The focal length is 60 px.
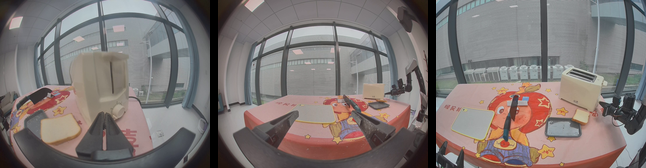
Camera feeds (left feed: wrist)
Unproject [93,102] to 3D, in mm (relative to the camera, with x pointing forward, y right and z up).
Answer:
(89, -18, -31)

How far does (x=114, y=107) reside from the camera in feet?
0.367

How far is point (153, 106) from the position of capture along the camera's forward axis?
958mm

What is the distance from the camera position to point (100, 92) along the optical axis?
95 millimetres

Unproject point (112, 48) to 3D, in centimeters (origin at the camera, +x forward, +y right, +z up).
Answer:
(94.8, 14.2, 66.2)

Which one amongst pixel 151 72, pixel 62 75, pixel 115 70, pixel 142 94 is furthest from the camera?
pixel 62 75

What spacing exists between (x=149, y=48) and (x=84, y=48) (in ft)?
4.308

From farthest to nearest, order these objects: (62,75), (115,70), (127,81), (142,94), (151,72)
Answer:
(62,75) > (142,94) > (151,72) > (127,81) > (115,70)

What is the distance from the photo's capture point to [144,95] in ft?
3.286

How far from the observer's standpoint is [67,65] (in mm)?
1378

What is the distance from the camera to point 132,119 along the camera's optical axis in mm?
126

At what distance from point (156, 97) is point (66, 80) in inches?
93.88

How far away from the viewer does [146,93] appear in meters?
0.983

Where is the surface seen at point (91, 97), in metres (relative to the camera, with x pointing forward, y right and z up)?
(0.086, -0.020, -0.021)

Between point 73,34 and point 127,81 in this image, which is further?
point 73,34

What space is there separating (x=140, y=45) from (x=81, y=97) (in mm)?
1193

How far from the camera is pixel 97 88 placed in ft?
0.290

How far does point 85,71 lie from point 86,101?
0.045 meters

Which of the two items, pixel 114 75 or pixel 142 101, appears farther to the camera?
pixel 142 101

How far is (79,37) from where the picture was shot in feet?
3.432

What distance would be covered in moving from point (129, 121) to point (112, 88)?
0.328 ft
